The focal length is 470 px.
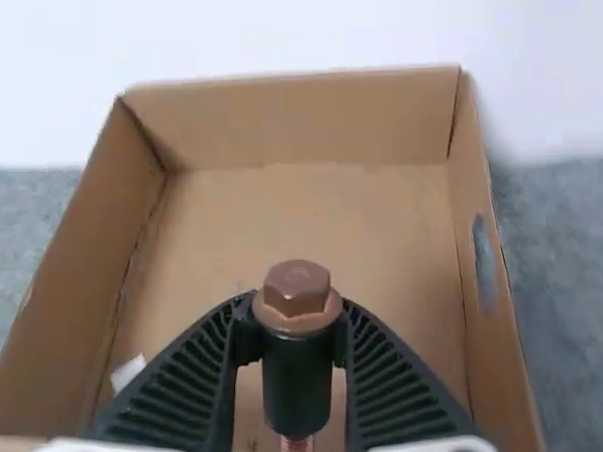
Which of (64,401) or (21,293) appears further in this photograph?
(21,293)

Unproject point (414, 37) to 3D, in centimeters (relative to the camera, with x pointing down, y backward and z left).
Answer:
(-9.3, -23.0, -5.6)

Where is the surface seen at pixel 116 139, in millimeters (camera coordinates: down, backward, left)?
(-48, -265, 102)

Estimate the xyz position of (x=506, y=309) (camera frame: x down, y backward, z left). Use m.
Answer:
(0.031, -0.173, -0.077)

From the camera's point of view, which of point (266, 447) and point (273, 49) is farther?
point (273, 49)

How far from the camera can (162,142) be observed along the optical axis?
291 millimetres

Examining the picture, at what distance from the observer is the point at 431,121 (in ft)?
0.860

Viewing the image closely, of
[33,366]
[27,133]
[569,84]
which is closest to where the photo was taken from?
[33,366]

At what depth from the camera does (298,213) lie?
0.285m

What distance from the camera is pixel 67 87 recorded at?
28.2 centimetres

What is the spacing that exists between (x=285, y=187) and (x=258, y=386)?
0.400ft

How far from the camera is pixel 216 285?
266 mm

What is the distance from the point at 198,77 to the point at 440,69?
13.1 cm

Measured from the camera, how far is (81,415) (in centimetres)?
23.4

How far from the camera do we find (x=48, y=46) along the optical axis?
0.259m

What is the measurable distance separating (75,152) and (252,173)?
12.6 cm

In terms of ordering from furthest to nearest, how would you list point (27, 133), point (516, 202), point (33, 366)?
point (27, 133) → point (516, 202) → point (33, 366)

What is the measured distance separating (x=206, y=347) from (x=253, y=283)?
0.158m

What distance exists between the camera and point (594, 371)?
0.695ft

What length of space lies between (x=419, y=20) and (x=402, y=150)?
0.259 ft

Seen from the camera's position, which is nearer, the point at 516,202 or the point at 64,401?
the point at 64,401

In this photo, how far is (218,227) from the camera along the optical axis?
0.942 ft

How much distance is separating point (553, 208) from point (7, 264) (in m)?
0.329
